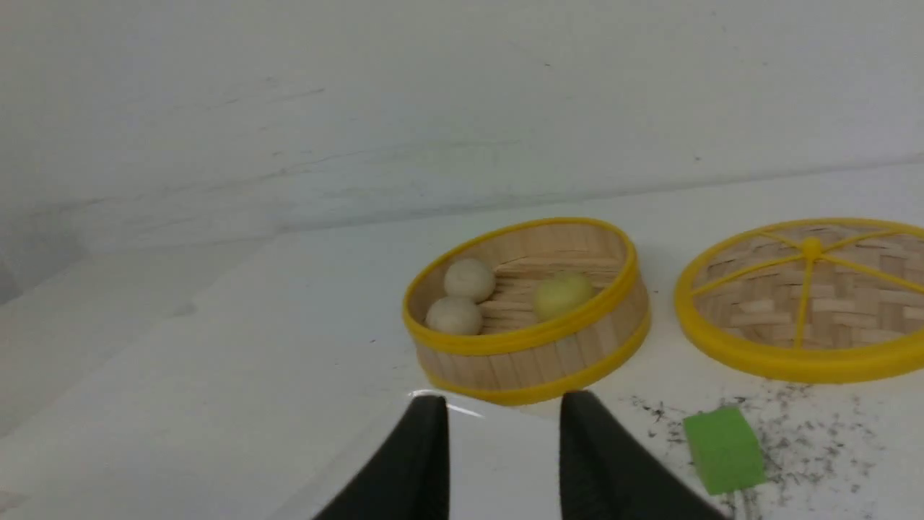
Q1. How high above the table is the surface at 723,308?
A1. 22 millimetres

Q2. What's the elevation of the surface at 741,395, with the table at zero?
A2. 0 millimetres

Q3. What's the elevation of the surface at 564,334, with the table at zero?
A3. 53 millimetres

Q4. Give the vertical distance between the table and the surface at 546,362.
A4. 34 millimetres

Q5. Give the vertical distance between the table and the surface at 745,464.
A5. 19 millimetres

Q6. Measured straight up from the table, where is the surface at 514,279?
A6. 27 millimetres

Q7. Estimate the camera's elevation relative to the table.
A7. 325 millimetres

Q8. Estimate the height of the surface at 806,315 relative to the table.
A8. 26 millimetres

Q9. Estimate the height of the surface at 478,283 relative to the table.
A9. 50 millimetres

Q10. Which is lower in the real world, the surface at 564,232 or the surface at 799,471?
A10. the surface at 799,471

